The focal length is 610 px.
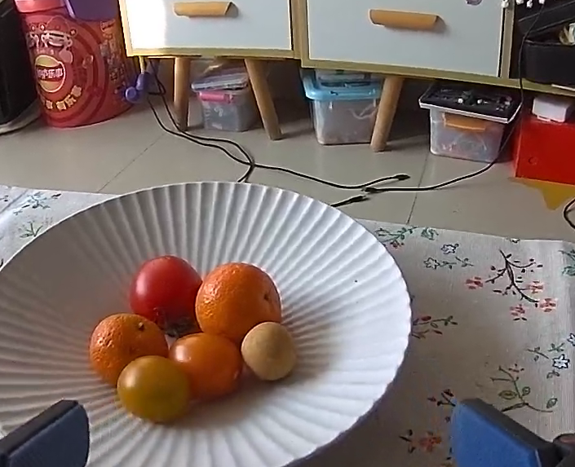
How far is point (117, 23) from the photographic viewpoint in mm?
1375

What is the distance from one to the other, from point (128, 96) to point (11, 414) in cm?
106.2

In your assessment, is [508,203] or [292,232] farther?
[508,203]

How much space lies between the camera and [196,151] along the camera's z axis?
125.5 centimetres

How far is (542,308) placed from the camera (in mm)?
311

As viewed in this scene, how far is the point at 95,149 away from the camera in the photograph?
1.301 m

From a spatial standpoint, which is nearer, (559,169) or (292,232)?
(292,232)

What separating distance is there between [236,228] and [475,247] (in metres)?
0.146

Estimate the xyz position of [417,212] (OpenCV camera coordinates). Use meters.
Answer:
(0.224, -0.038, 1.036)

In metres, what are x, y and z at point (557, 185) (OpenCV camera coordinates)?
(0.515, -0.096, 1.079)

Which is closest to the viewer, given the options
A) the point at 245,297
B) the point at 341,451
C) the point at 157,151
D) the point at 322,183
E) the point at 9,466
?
the point at 9,466

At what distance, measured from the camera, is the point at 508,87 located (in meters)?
1.030

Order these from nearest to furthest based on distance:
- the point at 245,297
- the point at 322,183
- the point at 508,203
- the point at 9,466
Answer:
the point at 9,466
the point at 245,297
the point at 508,203
the point at 322,183

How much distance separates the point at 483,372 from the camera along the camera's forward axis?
0.917 ft

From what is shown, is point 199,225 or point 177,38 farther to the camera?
point 177,38

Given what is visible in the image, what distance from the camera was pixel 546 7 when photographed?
0.922 m

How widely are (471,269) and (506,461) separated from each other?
0.251 m

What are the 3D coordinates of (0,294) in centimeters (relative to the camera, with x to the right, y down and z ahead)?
(-14.6, 3.0, 28.5)

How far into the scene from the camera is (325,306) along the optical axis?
30.0cm

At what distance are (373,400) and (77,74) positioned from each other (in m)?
1.321

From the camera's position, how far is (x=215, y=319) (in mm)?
276

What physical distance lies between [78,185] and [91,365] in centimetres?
97.4

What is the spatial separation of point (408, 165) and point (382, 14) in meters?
0.300
